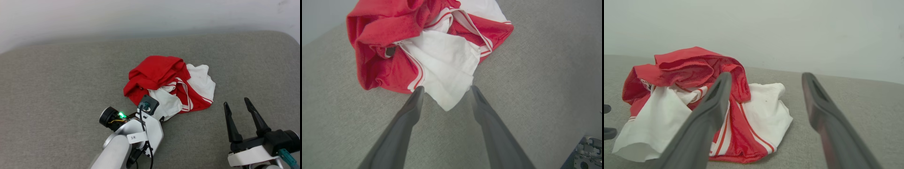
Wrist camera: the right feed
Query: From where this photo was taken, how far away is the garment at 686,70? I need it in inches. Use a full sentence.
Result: The estimated depth of the garment at 686,70 from the camera is 10.0 inches.
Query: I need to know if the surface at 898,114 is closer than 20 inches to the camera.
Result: yes
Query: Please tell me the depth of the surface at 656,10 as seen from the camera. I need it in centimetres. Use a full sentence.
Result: The distance from the camera to the surface at 656,10 is 64.0 centimetres.
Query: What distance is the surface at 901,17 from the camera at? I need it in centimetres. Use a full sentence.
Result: The z-distance from the camera to the surface at 901,17 is 48.1 centimetres.
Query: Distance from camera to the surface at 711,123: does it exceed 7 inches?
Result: no
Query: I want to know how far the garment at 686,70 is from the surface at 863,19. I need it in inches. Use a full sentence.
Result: The distance of the garment at 686,70 from the surface at 863,19 is about 21.1 inches.
